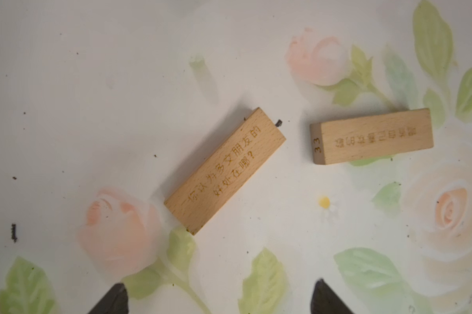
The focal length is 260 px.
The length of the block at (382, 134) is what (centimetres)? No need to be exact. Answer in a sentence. End to end, the block at (382, 134) spans about 8 cm.
